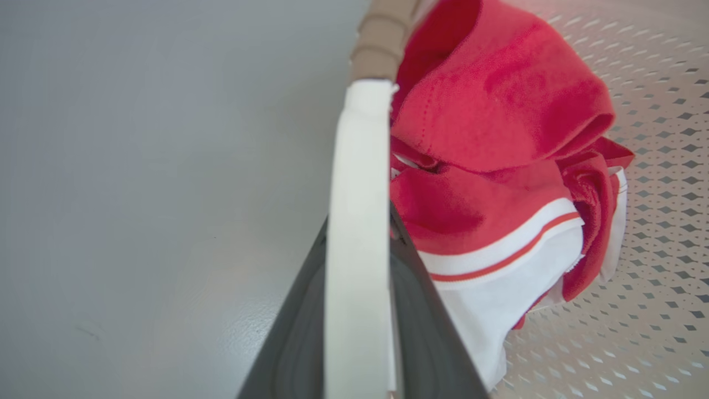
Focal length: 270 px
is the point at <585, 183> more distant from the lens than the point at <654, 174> no
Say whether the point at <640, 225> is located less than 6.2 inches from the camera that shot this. no
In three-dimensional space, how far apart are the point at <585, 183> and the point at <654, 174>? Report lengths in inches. 3.6
